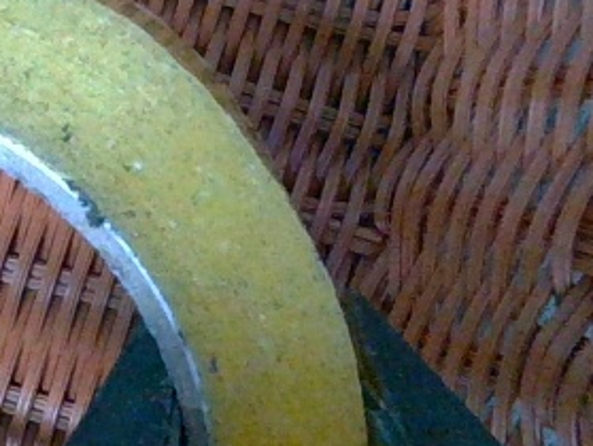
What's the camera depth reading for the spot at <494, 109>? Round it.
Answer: 6 in
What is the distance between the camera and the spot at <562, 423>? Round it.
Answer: 5 in
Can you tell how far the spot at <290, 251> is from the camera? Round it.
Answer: 3 in
